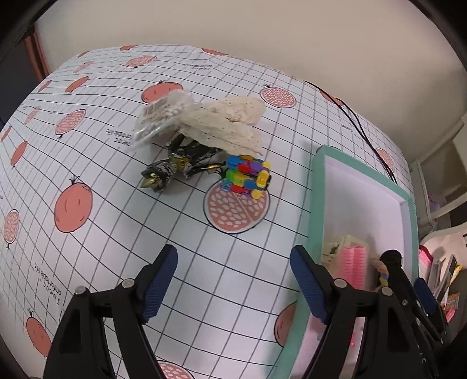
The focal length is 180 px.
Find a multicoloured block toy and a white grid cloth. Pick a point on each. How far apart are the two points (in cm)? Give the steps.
Multicoloured block toy: pixel (247, 174), depth ~ 17.3 cm
White grid cloth: pixel (231, 287), depth ~ 16.5 cm
Difference in the image plane ~ 11.3 cm
Depth difference = 17.3 - 16.5 = 0.8 cm
Straight-line distance = sqrt(difference in the image plane**2 + depth difference**2) = sqrt(11.3**2 + 0.8**2) = 11.3 cm
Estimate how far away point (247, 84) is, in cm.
29.1
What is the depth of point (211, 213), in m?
0.190
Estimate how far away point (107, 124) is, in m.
0.217
